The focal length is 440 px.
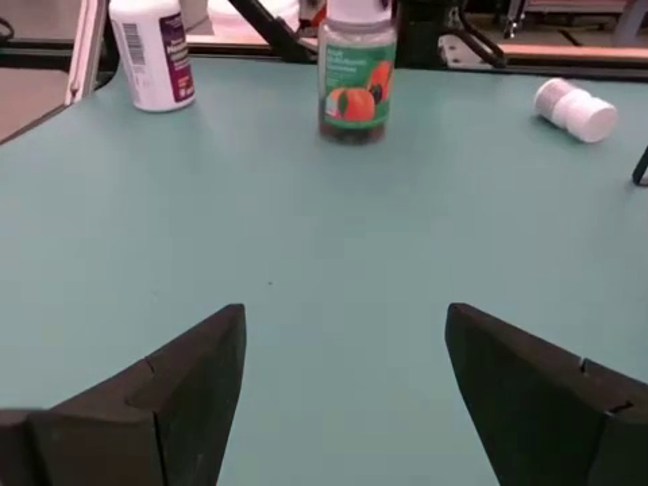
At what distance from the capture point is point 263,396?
0.19 m

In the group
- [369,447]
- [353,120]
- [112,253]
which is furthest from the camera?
[353,120]

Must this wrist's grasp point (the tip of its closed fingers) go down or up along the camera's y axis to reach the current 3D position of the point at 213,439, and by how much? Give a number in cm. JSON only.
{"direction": "down", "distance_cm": 1.7}

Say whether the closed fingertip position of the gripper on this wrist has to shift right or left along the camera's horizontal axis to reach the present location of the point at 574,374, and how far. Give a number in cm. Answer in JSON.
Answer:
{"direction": "right", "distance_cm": 3.4}

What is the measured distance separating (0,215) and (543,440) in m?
0.35

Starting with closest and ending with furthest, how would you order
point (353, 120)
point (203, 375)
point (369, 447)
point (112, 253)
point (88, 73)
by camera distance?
point (203, 375)
point (369, 447)
point (112, 253)
point (353, 120)
point (88, 73)

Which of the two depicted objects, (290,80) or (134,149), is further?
(290,80)

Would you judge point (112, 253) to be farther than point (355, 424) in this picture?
Yes

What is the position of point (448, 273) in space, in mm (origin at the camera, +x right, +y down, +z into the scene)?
(72, 18, 259)

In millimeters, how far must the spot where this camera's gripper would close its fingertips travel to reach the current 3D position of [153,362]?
50

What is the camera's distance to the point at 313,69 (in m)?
0.52

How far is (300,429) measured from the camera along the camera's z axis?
182mm

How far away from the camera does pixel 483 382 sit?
0.293ft

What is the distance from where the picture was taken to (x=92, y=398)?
59 millimetres

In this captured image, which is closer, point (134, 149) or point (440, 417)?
point (440, 417)

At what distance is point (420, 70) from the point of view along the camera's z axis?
0.52m

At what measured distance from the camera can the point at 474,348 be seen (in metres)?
0.09

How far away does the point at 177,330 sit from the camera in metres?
0.22

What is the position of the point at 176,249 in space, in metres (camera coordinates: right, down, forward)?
(-0.093, 0.004, 0.271)

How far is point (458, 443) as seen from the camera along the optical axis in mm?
180

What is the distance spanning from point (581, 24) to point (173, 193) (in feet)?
14.63

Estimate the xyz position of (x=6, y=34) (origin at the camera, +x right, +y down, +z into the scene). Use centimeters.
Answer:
(-43.9, -28.8, 57.9)

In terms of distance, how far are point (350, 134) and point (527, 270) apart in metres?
0.18

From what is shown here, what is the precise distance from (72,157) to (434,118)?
327 millimetres

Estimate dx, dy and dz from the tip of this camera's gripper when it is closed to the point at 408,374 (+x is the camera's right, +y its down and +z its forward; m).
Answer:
(0.034, 0.042, 0.095)

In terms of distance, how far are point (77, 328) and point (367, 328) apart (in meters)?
0.15
